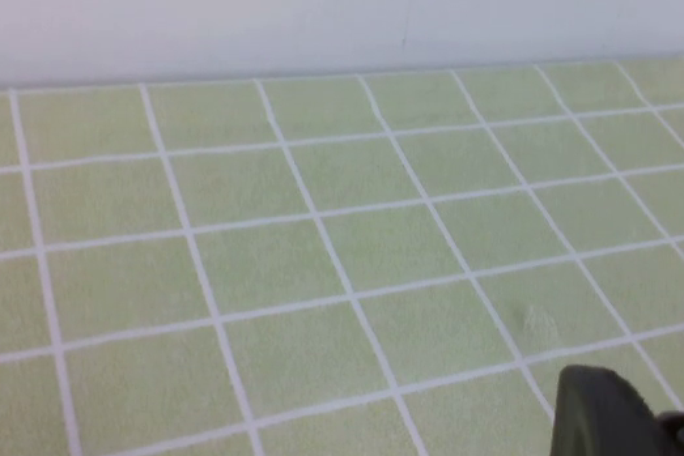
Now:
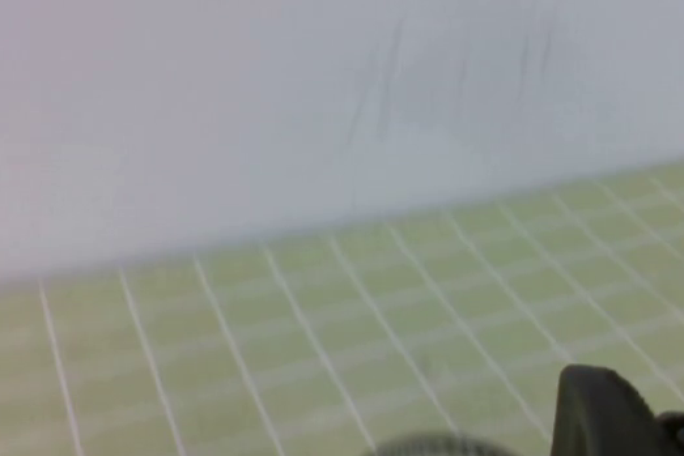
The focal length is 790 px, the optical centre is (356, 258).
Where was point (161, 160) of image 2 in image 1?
out of view
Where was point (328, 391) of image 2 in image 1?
[355, 346]
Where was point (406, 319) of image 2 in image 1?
[483, 235]
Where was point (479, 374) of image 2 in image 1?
[603, 341]
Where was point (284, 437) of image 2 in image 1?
[274, 425]
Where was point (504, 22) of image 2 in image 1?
out of view
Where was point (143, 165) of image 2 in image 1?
out of view
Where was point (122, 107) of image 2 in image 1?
out of view
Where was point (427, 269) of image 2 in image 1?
[514, 158]
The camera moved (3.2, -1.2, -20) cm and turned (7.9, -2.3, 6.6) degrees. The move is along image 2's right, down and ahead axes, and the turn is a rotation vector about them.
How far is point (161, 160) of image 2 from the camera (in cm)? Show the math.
In image 1: out of view, so can't triangulate
Estimated depth ≈ 48.9 cm
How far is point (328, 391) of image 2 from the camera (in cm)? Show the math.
In image 1: (355, 346)
Lens distortion: small
Corrected for the turn = (355, 346) rotated by (-7.9, 2.3, -6.6) degrees = (404, 456)
Shift in x = 404 − 328 = 76 px
Pixels from centre = 404 − 356 = 48 px
Depth = (focal length × move right − pixels from centre × move ahead) / shift = (790 × 3.2 − 48 × (-20)) / 76 = (2528 − (-960)) / 76 = 3488 / 76 = 45.9 cm
